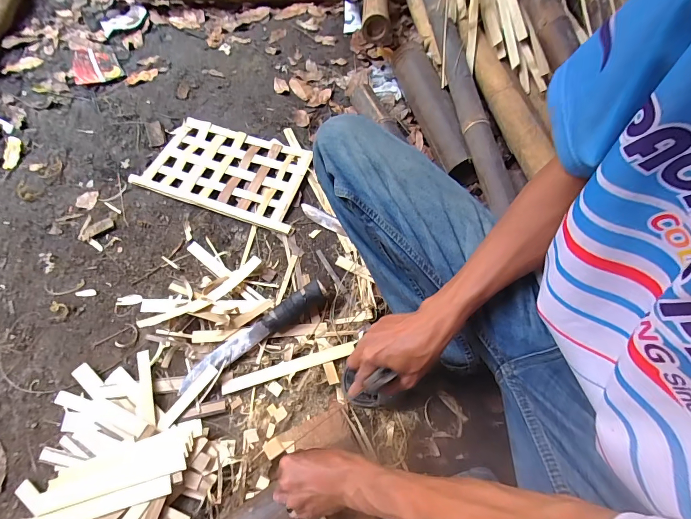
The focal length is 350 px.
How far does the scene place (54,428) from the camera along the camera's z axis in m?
0.585

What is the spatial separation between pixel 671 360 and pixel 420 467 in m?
0.461

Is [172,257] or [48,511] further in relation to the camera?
[172,257]

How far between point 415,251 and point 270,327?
1.054 ft

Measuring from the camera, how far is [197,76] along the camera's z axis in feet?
3.197

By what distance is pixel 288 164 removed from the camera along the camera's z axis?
82.7cm

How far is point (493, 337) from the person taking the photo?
0.427 meters

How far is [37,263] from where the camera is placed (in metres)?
0.709

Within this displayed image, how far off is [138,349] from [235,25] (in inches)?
39.80

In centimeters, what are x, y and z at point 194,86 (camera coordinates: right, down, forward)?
(-41.9, -47.7, 95.9)

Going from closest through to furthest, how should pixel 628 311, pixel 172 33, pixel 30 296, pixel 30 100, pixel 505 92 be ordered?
pixel 628 311, pixel 30 296, pixel 505 92, pixel 30 100, pixel 172 33

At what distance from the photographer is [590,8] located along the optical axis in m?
0.811

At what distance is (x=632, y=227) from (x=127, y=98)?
1.120 meters

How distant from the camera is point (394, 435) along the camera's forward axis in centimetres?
58.1

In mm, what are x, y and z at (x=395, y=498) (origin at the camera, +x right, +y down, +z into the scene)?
(51, 243, 353)

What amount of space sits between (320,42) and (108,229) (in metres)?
0.813

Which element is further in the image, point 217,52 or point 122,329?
point 217,52

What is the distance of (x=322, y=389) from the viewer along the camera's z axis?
62.0 cm

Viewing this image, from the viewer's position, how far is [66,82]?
0.930 metres

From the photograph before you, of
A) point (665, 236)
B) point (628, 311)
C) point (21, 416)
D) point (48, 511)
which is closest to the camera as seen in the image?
point (665, 236)

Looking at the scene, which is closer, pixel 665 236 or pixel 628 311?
pixel 665 236

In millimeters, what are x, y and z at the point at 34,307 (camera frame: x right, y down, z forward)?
(-598, 93, 667)

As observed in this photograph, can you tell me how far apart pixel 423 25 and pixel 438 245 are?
0.865 m
